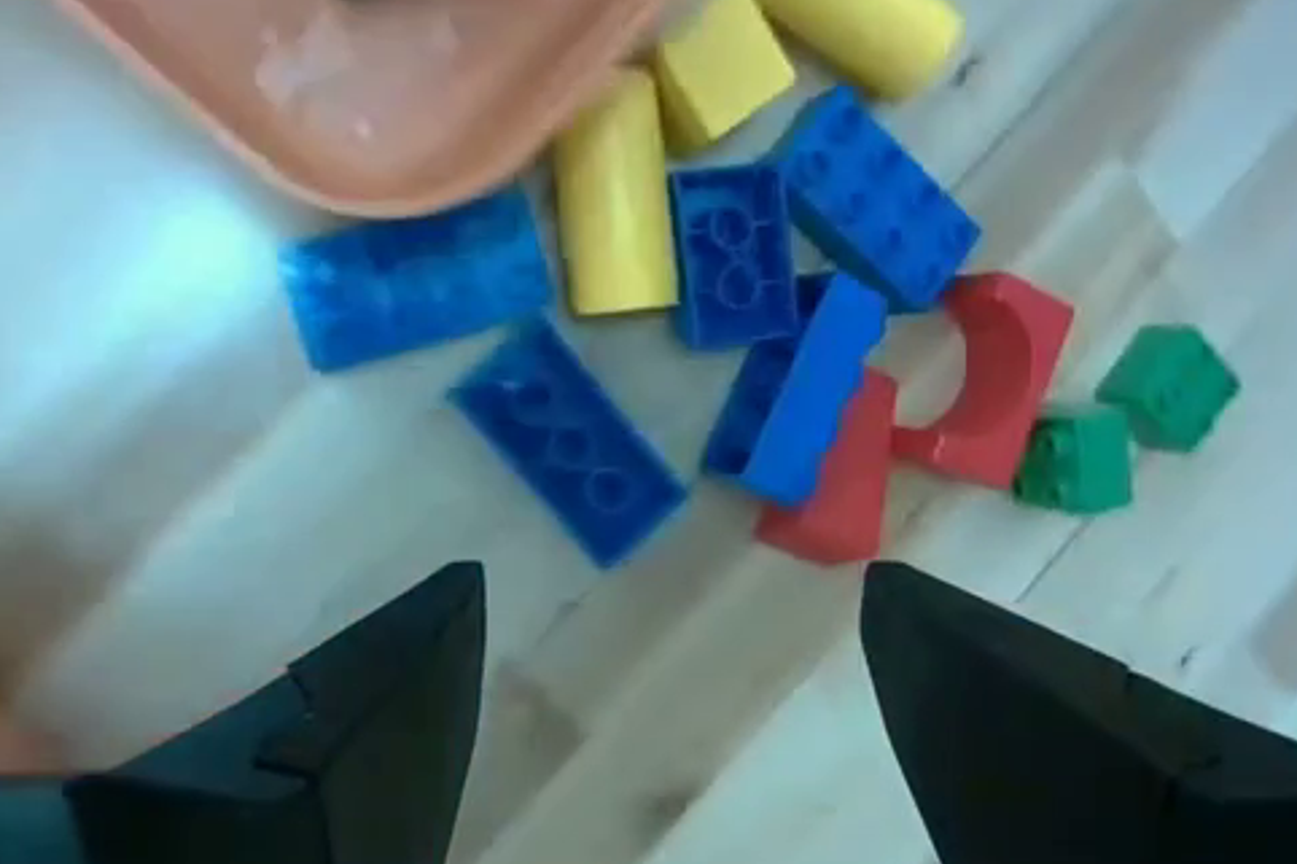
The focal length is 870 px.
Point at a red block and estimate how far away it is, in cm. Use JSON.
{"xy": [1013, 318], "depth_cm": 25.8}
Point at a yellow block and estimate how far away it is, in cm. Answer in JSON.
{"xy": [612, 160], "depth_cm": 21.9}
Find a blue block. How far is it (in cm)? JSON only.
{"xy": [534, 402], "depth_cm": 23.0}
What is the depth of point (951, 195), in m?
0.28
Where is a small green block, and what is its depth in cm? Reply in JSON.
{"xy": [1174, 386], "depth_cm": 28.8}
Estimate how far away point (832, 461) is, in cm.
25.9
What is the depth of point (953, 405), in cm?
28.6
